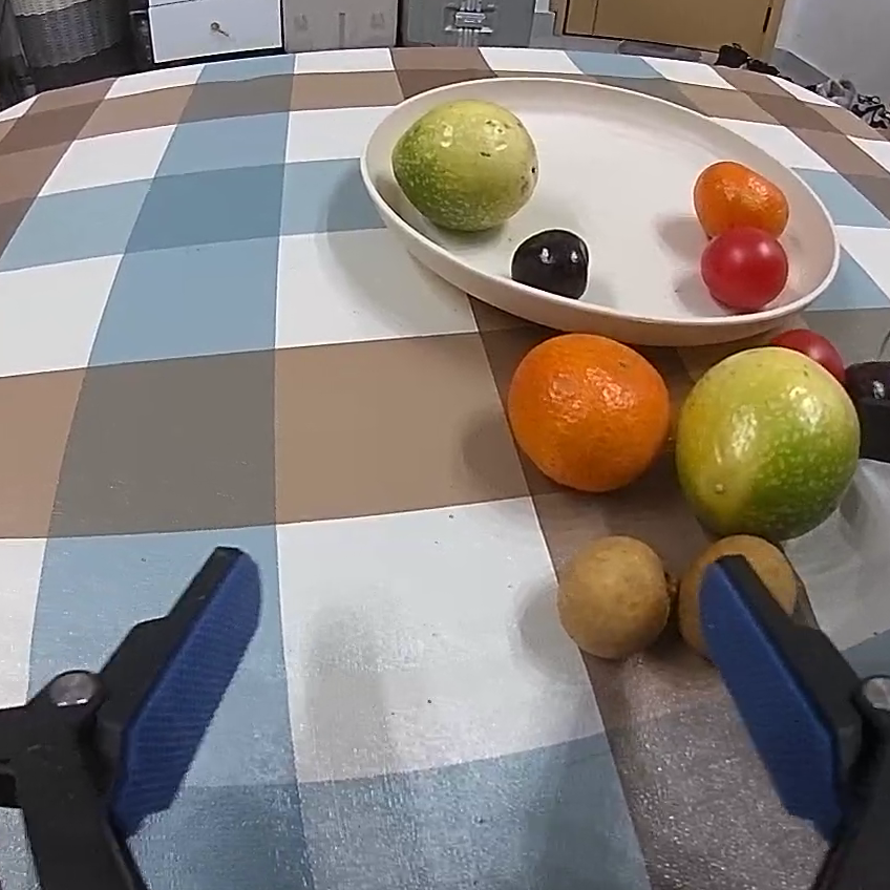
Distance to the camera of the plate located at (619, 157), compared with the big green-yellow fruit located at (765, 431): farther.
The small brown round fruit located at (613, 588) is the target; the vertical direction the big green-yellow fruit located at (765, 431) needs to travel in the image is down.
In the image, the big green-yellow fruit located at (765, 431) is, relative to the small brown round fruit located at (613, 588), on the right.
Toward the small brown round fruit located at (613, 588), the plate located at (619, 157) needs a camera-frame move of 5.0 centimetres left, 17.8 centimetres down and 20.4 centimetres back.
